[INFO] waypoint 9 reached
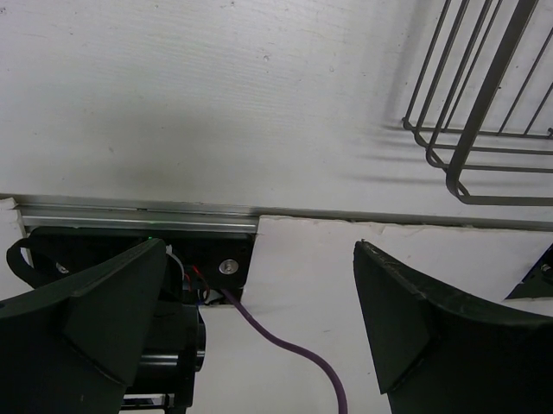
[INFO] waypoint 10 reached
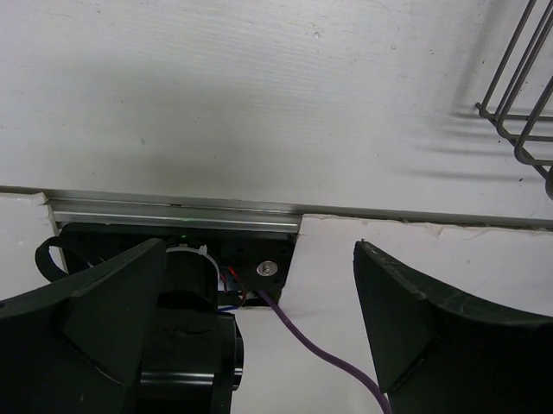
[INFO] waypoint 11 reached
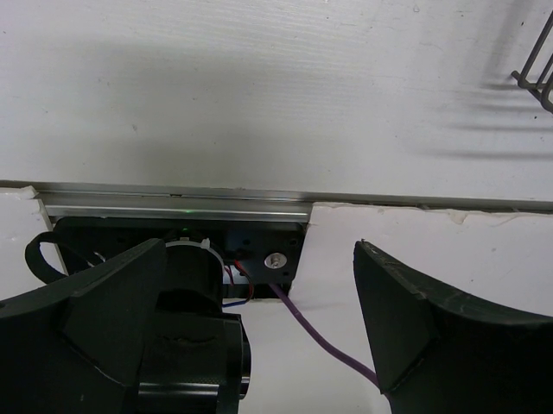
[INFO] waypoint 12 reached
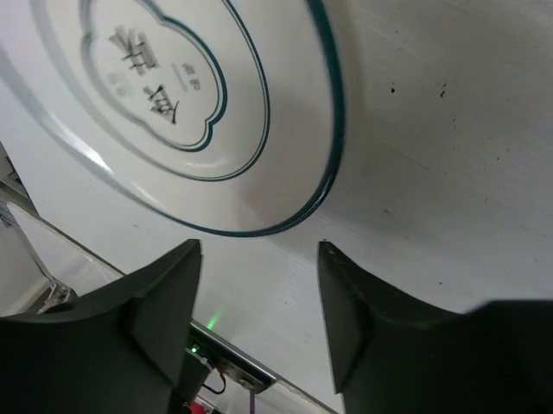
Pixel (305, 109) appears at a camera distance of 0.134 m.
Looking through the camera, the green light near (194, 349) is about 0.408 m away.
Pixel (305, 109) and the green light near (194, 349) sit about 0.360 m from each other.
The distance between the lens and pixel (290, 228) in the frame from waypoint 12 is 0.189 m.
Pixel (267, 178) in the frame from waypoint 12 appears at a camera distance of 0.171 m.
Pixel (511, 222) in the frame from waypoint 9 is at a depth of 0.418 m.
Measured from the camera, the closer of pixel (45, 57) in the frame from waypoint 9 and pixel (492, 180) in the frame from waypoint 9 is pixel (45, 57) in the frame from waypoint 9.
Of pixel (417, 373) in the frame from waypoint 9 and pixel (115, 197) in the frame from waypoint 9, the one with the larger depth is pixel (115, 197) in the frame from waypoint 9.
